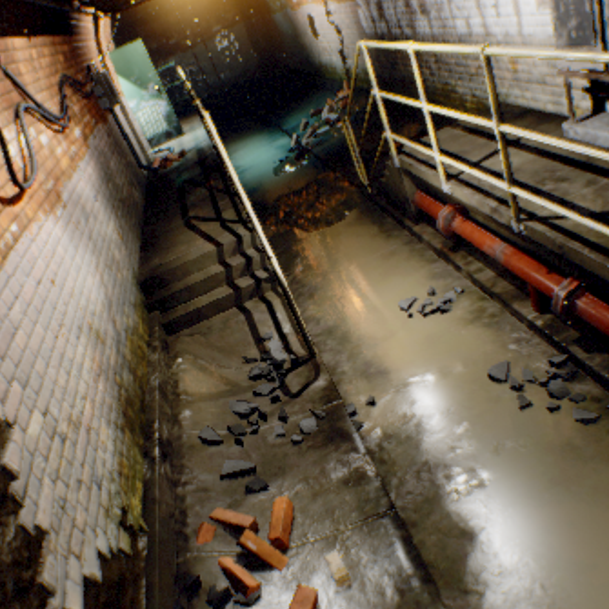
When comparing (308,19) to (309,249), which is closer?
(309,249)

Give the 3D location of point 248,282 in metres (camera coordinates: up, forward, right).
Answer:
(0.21, 6.09, -0.60)

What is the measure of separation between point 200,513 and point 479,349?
2616 millimetres

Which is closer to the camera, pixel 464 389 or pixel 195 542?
pixel 195 542

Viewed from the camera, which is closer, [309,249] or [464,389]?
[464,389]

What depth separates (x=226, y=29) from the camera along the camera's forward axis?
19.2 metres

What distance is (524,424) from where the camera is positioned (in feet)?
13.2

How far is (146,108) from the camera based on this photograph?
43.2 ft

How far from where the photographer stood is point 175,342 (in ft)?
19.4

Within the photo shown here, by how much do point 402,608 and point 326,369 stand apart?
7.90ft

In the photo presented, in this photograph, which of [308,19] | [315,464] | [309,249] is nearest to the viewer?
[315,464]

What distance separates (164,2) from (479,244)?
16.8 metres

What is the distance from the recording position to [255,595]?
320 cm

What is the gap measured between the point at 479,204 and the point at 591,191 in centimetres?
89

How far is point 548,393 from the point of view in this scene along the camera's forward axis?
164 inches

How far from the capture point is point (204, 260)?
6.35m

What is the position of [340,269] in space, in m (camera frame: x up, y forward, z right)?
(0.40, 7.07, 0.43)

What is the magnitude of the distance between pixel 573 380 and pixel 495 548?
4.89 ft

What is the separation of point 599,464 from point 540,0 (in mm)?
4164

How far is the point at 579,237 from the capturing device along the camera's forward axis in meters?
3.93

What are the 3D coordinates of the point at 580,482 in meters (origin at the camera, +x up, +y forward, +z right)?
(-1.08, 3.50, 1.66)

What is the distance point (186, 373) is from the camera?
5375mm

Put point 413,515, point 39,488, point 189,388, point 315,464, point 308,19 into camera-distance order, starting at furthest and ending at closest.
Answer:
1. point 308,19
2. point 189,388
3. point 315,464
4. point 413,515
5. point 39,488
